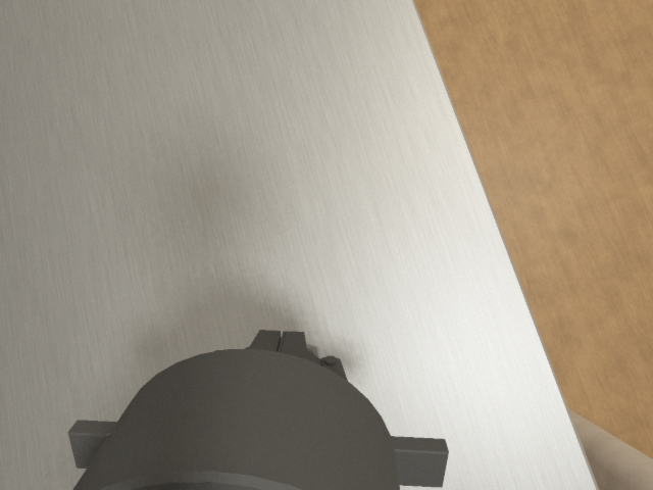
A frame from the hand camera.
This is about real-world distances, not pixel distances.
The segment joining the point at (126, 354) and the point at (94, 336) has a length of 1.1 inches.
Between the point at (259, 109) and the point at (524, 158), the distance is 42.8 inches.
The camera sees the point at (94, 336) at a depth of 11.9 inches.
